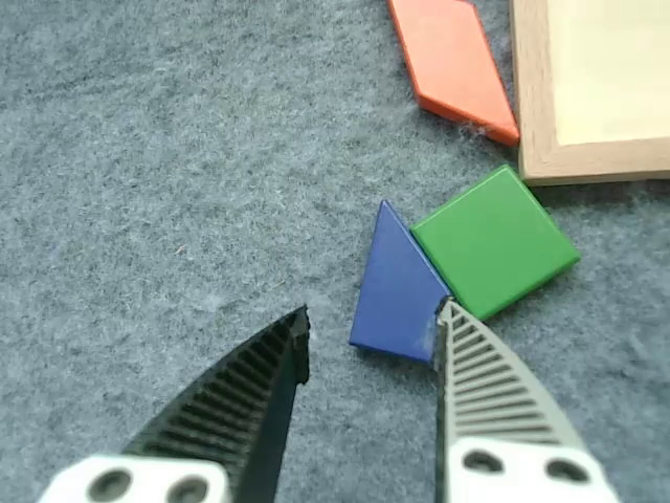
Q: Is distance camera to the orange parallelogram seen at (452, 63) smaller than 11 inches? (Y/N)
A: Y.
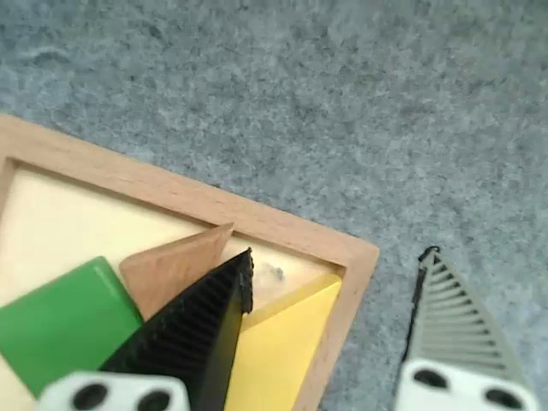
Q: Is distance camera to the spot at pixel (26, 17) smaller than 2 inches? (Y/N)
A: N.
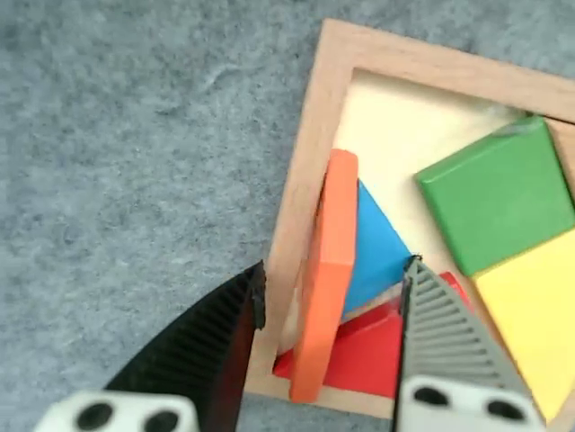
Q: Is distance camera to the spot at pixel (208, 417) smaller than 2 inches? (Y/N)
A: N.
